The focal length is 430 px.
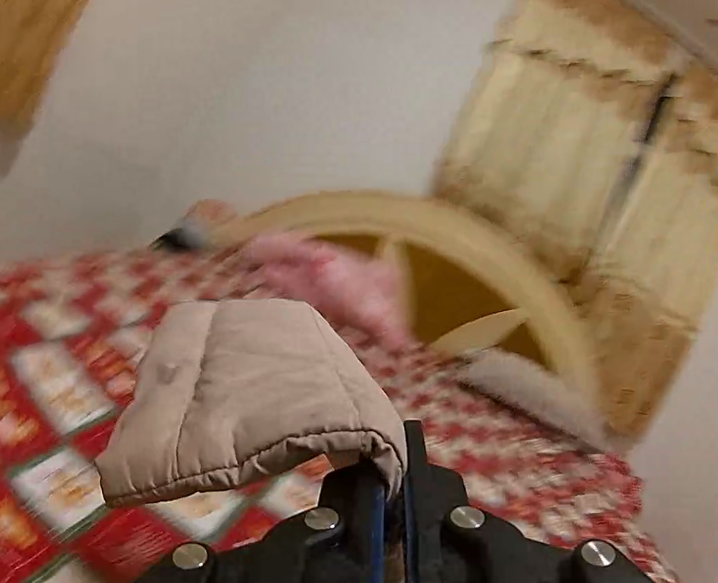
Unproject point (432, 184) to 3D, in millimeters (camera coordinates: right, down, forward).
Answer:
(305, -459, 1762)

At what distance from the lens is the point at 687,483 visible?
1.434m

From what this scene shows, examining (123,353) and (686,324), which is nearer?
(123,353)

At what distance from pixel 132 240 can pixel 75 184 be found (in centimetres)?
59.6

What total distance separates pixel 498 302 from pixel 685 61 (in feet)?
5.382

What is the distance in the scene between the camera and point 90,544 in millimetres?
223

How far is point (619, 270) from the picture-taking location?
159.2 cm

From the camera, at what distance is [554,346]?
1.630 meters

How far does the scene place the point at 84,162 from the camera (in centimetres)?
142.3

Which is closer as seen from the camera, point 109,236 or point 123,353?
point 123,353

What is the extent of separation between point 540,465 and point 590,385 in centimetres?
83.2

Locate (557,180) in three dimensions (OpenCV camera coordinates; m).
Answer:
(0.835, -0.486, 1.641)

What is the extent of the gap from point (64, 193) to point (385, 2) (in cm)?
170.6

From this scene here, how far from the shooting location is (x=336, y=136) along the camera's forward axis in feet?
5.989

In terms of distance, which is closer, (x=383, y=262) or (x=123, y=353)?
(x=123, y=353)

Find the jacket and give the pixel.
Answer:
(242, 398)

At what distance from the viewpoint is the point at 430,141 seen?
1.761 metres

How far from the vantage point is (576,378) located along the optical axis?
1610mm
